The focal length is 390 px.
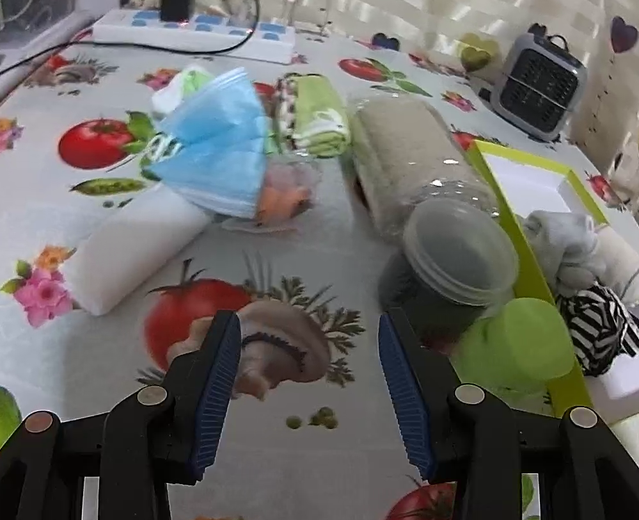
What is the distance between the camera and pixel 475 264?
0.184 meters

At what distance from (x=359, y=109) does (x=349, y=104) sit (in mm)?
13

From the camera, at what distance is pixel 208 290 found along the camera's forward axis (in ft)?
0.645

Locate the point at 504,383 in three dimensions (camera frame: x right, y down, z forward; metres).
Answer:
(0.083, 0.058, 0.159)

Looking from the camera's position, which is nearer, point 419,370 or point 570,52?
point 419,370

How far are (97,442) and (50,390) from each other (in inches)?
4.20

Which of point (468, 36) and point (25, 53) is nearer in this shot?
point (25, 53)

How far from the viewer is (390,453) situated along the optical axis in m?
0.167

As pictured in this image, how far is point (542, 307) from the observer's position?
0.171 metres

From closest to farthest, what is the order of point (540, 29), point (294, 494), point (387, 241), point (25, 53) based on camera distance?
point (294, 494) → point (387, 241) → point (25, 53) → point (540, 29)

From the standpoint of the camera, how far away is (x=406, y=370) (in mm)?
90

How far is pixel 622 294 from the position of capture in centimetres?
24.3

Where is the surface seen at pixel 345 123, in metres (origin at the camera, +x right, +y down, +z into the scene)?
(0.019, -0.096, 0.267)

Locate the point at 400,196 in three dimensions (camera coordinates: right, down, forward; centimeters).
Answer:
(4.5, -3.5, 21.6)

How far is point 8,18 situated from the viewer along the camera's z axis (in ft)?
0.927

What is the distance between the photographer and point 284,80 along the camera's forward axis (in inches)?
11.67

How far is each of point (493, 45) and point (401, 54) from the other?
5.65 inches

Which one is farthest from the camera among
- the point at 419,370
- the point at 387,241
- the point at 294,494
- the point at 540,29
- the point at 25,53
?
the point at 540,29

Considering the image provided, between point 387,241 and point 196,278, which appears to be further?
point 387,241

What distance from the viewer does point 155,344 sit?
0.561 ft

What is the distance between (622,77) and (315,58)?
18.96 inches

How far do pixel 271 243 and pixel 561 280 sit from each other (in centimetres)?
19.4

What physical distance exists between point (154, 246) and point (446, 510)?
19.5cm
